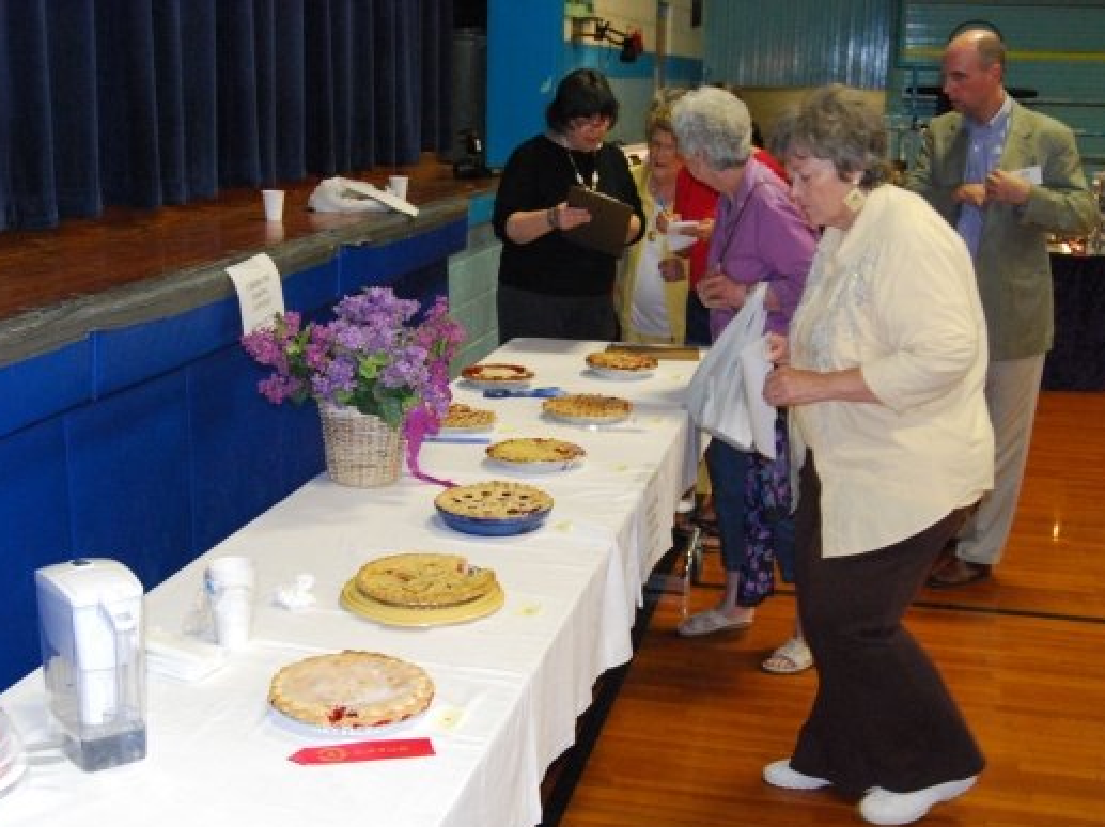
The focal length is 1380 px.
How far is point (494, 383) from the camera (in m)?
3.432
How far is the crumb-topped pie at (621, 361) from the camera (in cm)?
361.5
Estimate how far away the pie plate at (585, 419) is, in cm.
308.0
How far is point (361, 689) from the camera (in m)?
1.690
